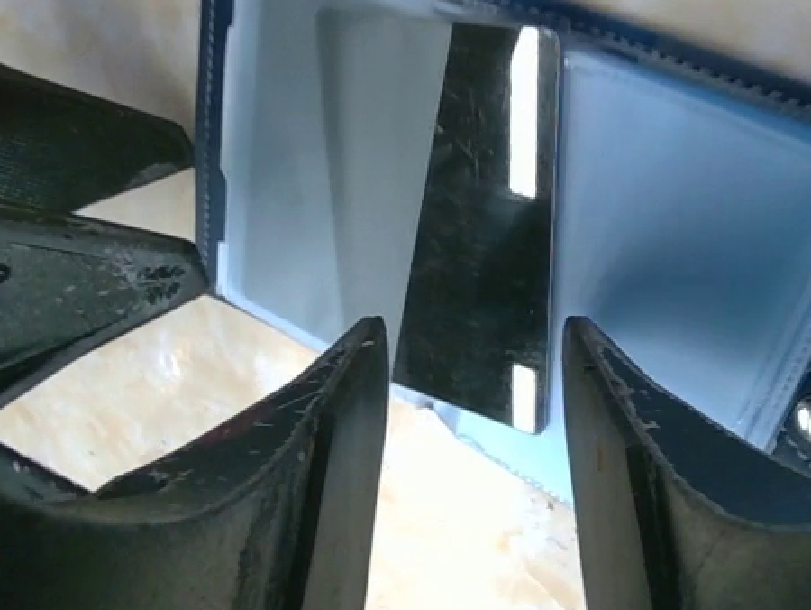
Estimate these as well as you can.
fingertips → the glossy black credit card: 0.8 inches
